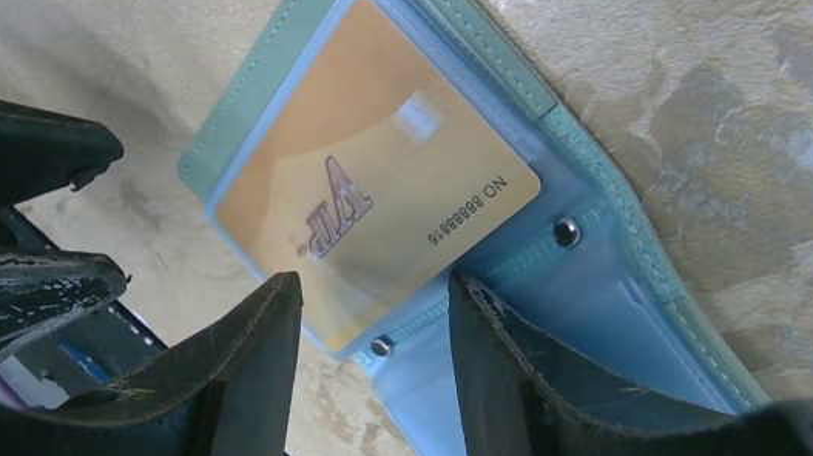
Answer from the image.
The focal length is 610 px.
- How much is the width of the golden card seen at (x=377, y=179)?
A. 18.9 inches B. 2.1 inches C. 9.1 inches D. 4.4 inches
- B
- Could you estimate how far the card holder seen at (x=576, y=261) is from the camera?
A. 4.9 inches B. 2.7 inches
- A
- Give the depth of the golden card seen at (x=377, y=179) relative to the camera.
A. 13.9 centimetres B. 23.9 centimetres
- A
